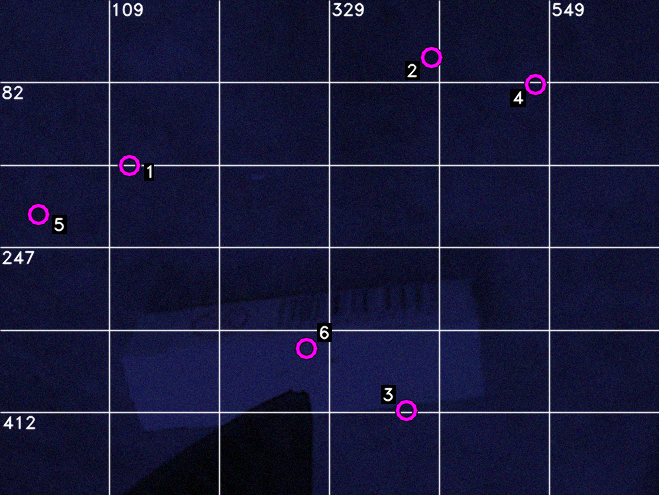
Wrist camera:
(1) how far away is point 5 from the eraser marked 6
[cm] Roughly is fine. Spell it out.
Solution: Five centimetres.
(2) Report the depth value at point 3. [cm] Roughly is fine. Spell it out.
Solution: Sixteen centimetres.
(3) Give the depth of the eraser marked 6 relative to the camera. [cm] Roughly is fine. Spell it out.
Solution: Fourteen centimetres.
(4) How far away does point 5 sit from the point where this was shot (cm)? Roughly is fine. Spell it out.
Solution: Fifteen centimetres.
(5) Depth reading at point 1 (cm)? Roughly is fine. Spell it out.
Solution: Fifteen centimetres.
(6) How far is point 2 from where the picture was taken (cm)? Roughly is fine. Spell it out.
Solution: Fourteen centimetres.
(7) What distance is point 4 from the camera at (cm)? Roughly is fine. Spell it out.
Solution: Fourteen centimetres.
